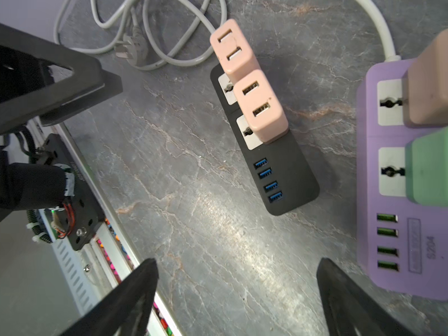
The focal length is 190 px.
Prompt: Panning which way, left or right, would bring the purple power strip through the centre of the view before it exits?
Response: Right.

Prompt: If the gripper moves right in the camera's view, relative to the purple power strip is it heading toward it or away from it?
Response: Toward it.

